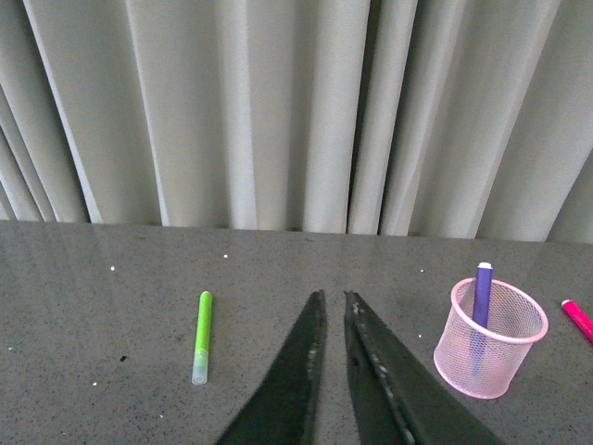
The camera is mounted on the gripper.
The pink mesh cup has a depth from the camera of 37 centimeters.
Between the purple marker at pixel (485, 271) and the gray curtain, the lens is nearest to the purple marker.
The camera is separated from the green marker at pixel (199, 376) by 39 centimeters.
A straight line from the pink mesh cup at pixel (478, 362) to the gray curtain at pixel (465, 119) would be 39 centimeters long.
